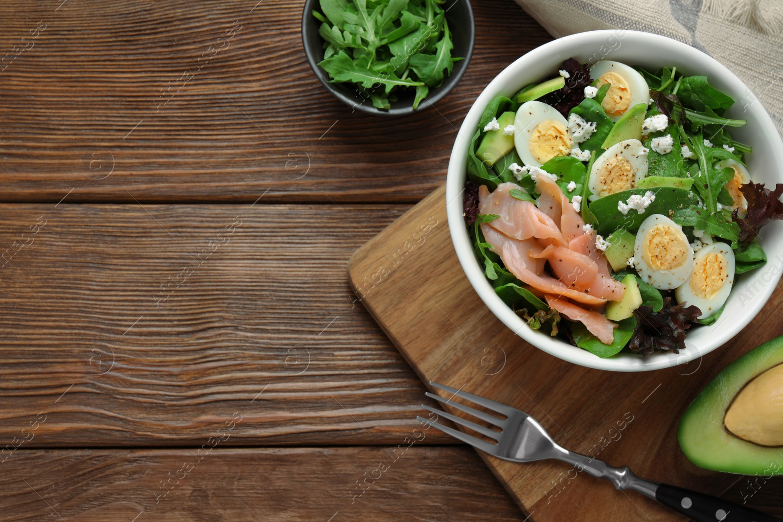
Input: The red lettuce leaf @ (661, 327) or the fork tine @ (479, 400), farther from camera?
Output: fork tine
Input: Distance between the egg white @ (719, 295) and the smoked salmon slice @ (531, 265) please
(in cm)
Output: 8.6
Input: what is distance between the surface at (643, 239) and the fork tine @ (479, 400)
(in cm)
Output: 11.2
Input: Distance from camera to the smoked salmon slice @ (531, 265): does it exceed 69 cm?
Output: No
